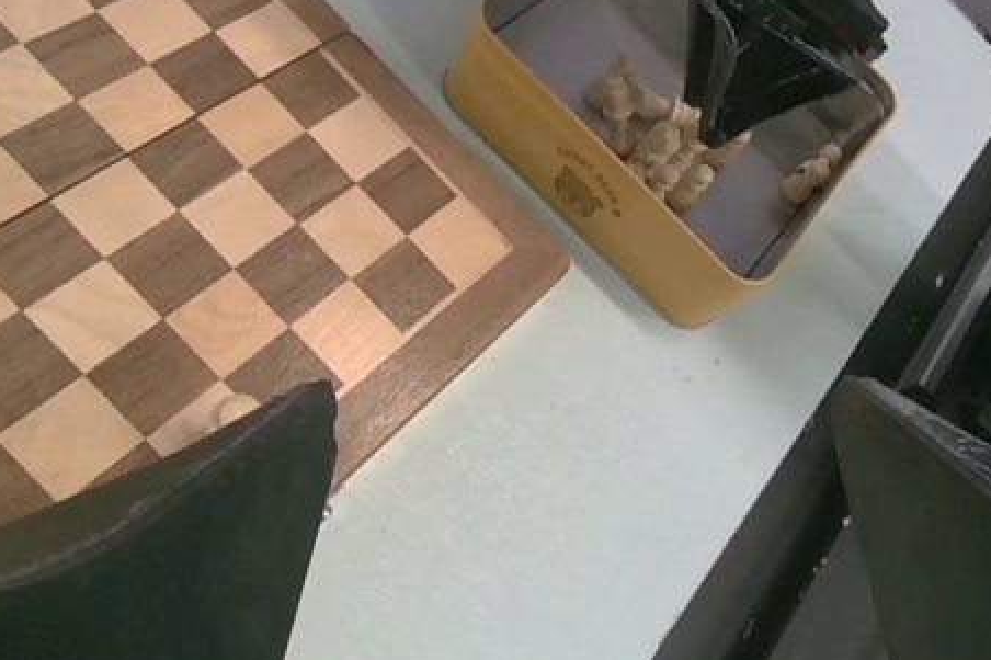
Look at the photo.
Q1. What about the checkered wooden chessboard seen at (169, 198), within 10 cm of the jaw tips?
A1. no

